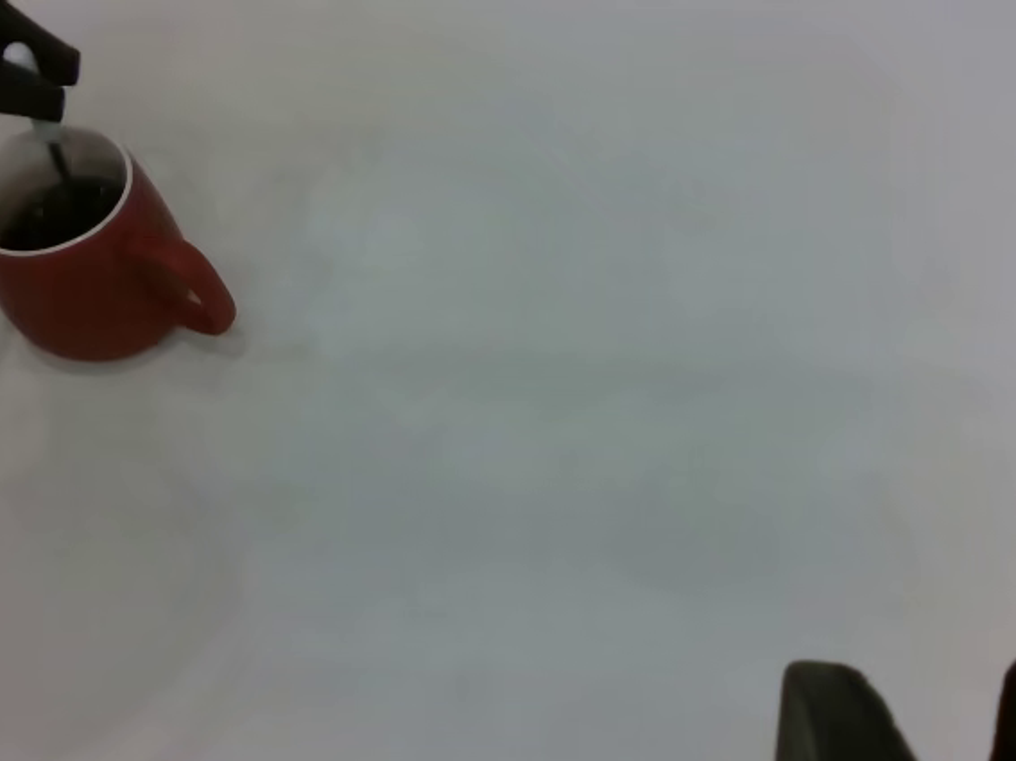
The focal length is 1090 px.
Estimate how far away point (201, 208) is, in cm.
62.6
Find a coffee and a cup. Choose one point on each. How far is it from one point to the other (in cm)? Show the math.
Coffee: at (65, 210), depth ≈ 56.3 cm
Cup: at (97, 296), depth ≈ 53.0 cm
Gap in the image plane ≈ 5.6 cm
Depth gap = 56.3 − 53.0 = 3.3 cm
Total distance = √(gap in the image plane² + depth gap²) = √(5.6² + 3.3²) = 6.5 cm
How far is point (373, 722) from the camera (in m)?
0.479
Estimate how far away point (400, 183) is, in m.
0.635
